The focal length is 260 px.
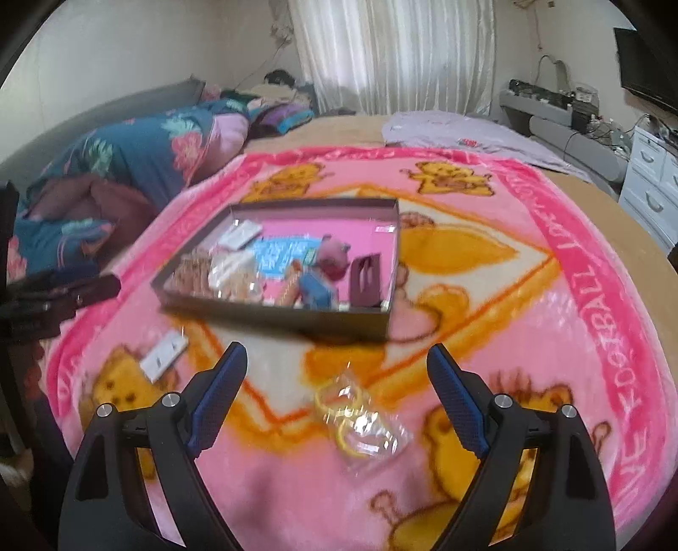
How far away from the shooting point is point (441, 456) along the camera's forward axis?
14.2cm

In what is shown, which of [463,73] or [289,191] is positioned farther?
[463,73]

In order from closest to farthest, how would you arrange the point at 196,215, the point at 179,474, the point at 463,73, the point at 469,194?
the point at 179,474 → the point at 469,194 → the point at 196,215 → the point at 463,73

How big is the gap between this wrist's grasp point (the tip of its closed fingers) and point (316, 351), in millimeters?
108

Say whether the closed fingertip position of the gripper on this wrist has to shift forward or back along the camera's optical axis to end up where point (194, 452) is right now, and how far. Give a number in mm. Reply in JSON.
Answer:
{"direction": "back", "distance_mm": 75}

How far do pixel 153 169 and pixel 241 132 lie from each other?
0.608 m

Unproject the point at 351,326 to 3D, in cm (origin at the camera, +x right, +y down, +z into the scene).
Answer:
(1.4, 4.3, 22.9)

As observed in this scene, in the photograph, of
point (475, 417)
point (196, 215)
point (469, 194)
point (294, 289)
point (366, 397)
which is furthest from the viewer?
point (196, 215)

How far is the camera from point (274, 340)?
24.6 cm

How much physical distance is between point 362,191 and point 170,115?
29.94 inches

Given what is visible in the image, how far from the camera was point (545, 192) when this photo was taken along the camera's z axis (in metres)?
0.427

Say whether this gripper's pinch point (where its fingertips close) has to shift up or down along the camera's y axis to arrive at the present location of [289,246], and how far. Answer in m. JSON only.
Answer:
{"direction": "up", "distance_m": 0.080}

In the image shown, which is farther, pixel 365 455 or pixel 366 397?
pixel 366 397

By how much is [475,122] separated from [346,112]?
1.422 metres

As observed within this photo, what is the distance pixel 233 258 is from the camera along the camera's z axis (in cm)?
30.9

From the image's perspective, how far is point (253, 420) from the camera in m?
0.179

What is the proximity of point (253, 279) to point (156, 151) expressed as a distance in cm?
50.6

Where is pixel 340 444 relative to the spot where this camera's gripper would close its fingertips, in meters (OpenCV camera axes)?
(0.001, 0.073, 0.017)

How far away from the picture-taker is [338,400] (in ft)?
0.577

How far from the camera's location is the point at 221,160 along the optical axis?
30.88 inches

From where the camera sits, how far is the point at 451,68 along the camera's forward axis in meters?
1.768

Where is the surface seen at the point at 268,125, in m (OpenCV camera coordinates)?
(-0.350, -0.787, 1.139)

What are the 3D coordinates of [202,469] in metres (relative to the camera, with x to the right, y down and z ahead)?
(-0.105, 0.151, 0.143)

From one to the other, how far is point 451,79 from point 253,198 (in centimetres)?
261.8

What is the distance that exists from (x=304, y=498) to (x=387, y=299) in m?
0.199

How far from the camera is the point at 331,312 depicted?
0.218 meters

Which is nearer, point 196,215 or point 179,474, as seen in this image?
point 179,474
